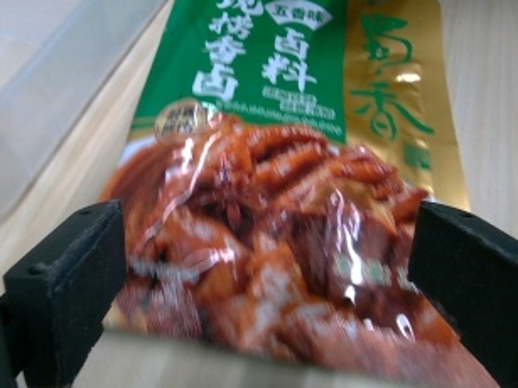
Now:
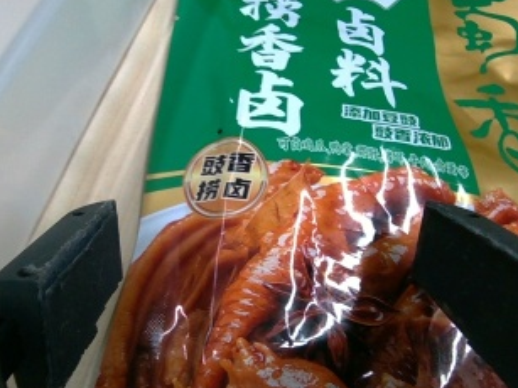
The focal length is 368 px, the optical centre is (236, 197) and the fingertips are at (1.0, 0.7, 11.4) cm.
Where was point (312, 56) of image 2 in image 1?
[252, 56]
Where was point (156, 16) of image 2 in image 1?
[154, 27]
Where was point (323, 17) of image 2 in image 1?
[266, 33]
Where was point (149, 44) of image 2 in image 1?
[146, 44]
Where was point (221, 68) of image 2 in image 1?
[189, 60]
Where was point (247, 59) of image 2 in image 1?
[206, 56]
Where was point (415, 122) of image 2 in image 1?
[313, 100]
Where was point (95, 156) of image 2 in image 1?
[102, 108]
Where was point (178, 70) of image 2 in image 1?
[161, 59]
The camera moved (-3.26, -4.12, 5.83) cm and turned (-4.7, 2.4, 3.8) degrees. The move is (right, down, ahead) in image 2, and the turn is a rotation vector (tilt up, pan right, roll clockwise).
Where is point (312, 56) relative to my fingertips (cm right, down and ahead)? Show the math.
In image 1: (252, 56)
Lens distortion: small
With the camera's turn undone = (252, 56) rotated by (4.7, -2.4, -3.8) degrees = (226, 20)
Parallax in x = 226 - 312 = -86 px
Pixels from centre = 226 - 236 = -10 px
Depth = (focal length · move right - pixels from centre · move ahead) / parallax = (368 · (-3.26) - (-10) · 5.83) / (-86) = (-1199.68 - (-58.3)) / (-86) = -1141.38 / (-86) = 13.3 cm
Right of the camera = (x - centre x) · depth / focal length = (312 - 236) · 13.3 / 368 = 2.7 cm
Down from the camera = (y - centre y) · depth / focal length = (56 - 197) · 13.3 / 368 = -5.1 cm
Offset = (right, down, depth) - fingertips = (2.7, -5.1, 13.3) - (1.0, 0.7, 11.4) = (1.7, -5.8, 1.9) cm
Between the fingers? no
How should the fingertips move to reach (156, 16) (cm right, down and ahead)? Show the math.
In image 1: (154, 27)
Lens distortion: small
With the camera's turn undone = (154, 27) rotated by (4.7, -2.4, -3.8) degrees = (121, -7)
Parallax in x = 121 - 156 = -35 px
Pixels from centre = 121 - 236 = -115 px
Depth = (focal length · move right - pixels from centre · move ahead) / parallax = (368 · (-3.26) - (-115) · 5.83) / (-35) = (-1199.68 - (-670.45)) / (-35) = -529.23 / (-35) = 15.1 cm
Right of the camera = (x - centre x) · depth / focal length = (156 - 236) · 15.1 / 368 = -3.3 cm
Down from the camera = (y - centre y) · depth / focal length = (16 - 197) · 15.1 / 368 = -7.4 cm
Offset = (right, down, depth) - fingertips = (-3.3, -7.4, 15.1) - (1.0, 0.7, 11.4) = (-4.3, -8.1, 3.7) cm
Between the fingers? no
